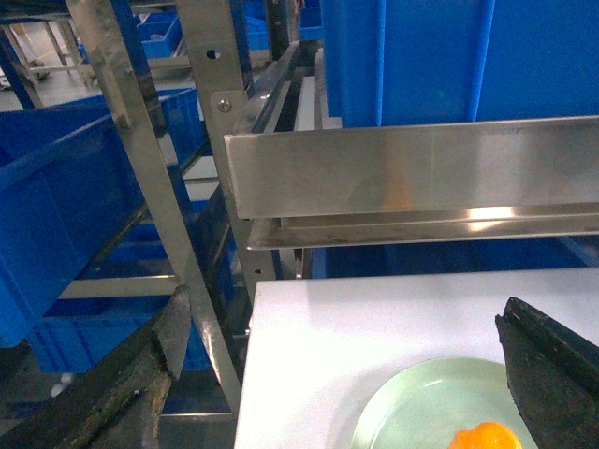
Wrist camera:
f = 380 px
Would the hand remain short of the pale-green plate following a 7 in forward move along its axis? no
Left or right: where is the metal rack post at <105, 23> relative to the jaws? left
Left or right: which way must the jaws travel to line up with the pale-green plate? right
In its own camera frame, must the tool tip rise or drop to point straight at the metal rack post at <105, 23>? up
In the camera on the hand, the pale-green plate is how much up or down from the gripper center line? 7.3 in down
